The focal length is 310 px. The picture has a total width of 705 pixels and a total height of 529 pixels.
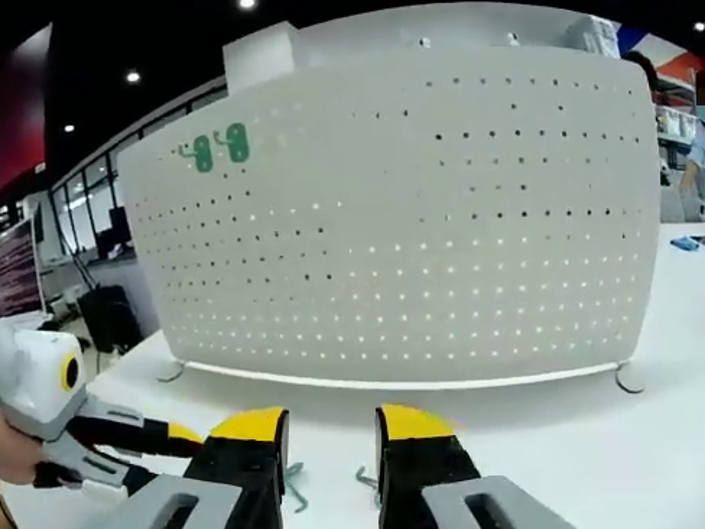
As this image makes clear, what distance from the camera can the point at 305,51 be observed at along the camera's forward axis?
7.787 ft

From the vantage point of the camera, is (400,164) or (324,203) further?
(324,203)

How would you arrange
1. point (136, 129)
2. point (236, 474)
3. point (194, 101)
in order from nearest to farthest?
1. point (236, 474)
2. point (194, 101)
3. point (136, 129)

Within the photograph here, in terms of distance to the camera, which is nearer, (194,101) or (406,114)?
(406,114)

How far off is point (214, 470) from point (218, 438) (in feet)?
0.057

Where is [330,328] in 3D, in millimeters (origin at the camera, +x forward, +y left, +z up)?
(351, 26, -75)

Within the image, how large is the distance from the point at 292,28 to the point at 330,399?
10.041ft

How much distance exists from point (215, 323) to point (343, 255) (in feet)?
0.721

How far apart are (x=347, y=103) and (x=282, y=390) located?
14.01 inches

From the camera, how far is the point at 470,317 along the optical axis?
1.006 ft

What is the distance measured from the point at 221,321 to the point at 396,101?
1.149ft

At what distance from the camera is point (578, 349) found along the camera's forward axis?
11.23 inches

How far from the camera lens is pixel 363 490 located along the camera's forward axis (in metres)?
0.221

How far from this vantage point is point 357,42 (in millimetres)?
2265

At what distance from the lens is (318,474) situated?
24.4 centimetres

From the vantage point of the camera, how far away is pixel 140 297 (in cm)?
194.8

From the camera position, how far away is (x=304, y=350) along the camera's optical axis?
0.372 meters

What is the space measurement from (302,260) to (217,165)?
0.151 meters

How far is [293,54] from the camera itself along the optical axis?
219.0 centimetres

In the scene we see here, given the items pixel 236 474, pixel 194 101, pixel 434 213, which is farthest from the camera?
pixel 194 101

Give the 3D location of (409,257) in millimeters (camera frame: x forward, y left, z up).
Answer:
(301, -57, 6)

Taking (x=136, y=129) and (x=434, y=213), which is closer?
(x=434, y=213)

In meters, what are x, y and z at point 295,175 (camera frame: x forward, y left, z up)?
(0.299, 0.057, 0.091)
